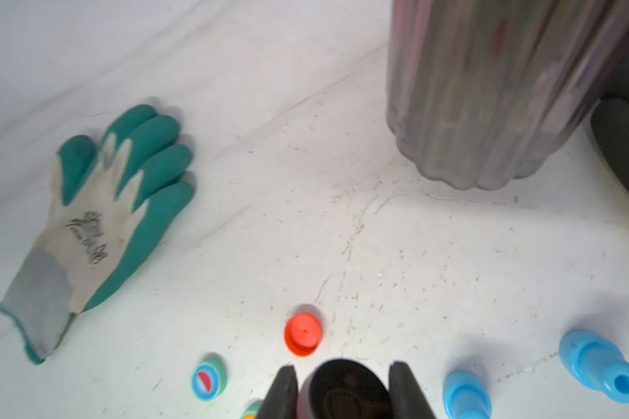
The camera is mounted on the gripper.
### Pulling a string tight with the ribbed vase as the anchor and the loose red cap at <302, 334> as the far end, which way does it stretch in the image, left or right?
left

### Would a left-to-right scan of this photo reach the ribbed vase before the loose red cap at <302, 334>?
no

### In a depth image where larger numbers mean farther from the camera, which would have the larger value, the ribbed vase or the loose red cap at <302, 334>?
the loose red cap

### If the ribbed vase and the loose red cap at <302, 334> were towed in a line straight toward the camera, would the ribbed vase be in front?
yes

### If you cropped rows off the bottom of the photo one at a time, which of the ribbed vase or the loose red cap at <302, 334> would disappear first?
the loose red cap

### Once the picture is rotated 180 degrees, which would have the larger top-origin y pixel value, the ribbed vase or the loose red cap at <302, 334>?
the ribbed vase

